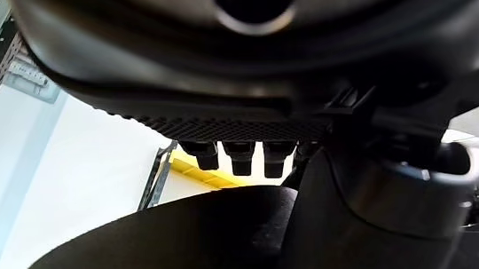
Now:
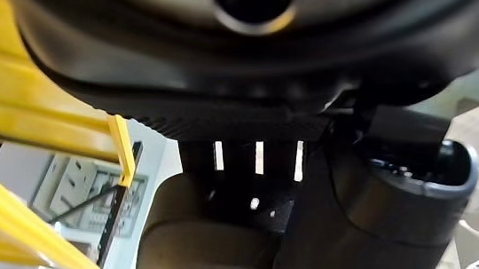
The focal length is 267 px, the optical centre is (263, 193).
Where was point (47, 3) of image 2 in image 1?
on the gripper
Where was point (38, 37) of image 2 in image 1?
on the gripper
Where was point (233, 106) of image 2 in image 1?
on the gripper
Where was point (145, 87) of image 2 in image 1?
on the gripper
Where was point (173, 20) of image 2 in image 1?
on the gripper
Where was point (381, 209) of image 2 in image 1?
on the gripper
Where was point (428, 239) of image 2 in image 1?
on the gripper
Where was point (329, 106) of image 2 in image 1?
on the gripper
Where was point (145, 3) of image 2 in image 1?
on the gripper
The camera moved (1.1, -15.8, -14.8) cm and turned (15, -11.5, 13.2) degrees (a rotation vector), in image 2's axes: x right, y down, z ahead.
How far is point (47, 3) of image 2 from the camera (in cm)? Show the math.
In image 1: it moves with the camera, so can't triangulate
Depth by eye ≈ 4.6 cm
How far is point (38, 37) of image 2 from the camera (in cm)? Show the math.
In image 1: it moves with the camera, so can't triangulate
Depth by eye ≈ 5.3 cm
